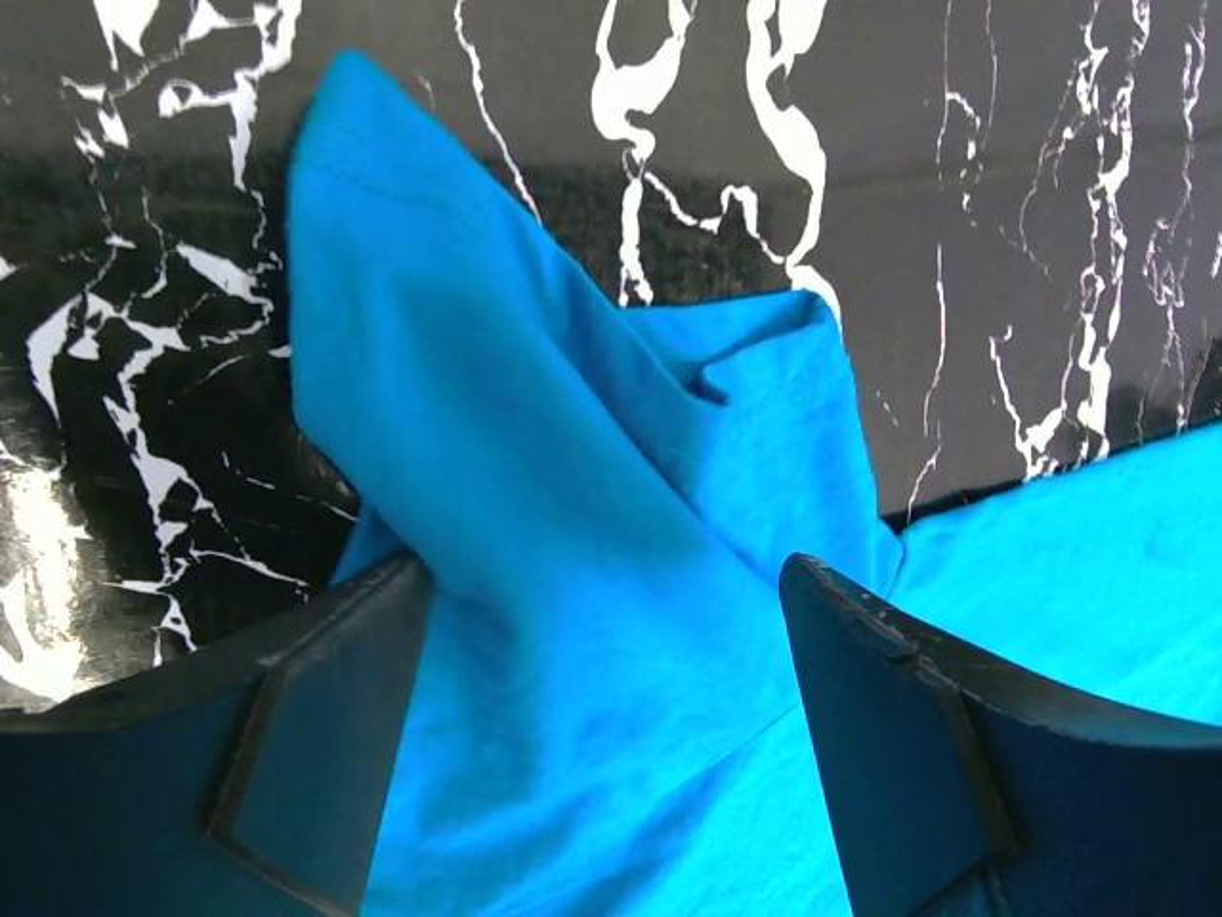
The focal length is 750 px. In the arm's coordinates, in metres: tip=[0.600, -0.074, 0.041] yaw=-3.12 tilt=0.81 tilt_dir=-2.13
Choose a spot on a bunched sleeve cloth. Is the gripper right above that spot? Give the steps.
Bunched sleeve cloth: at (554, 497)
Going straight down, the gripper lands at: (604, 562)
Offset right in the picture ≈ -0.012 m
Offset up in the picture ≈ 0.014 m
Picture right, in the arm's axes = (cos(yaw), sin(yaw)) = (cos(-3.12), sin(-3.12)) = (-1.000, -0.022)
Picture up, in the arm's axes = (-sin(yaw), cos(yaw)) = (0.022, -1.000)
Move = offset right × picture right + offset up × picture up = -0.012 × (-1.000, -0.022) + 0.014 × (0.022, -1.000) = (0.012, -0.014) m
Goal = tip + move = (0.600, -0.074) + (0.012, -0.014) = (0.612, -0.088) m
Length of the move = √(0.012² + (-0.014)²) = 0.018 m
Lined up (within 0.02 m)? 0.018 < 0.02, so yes
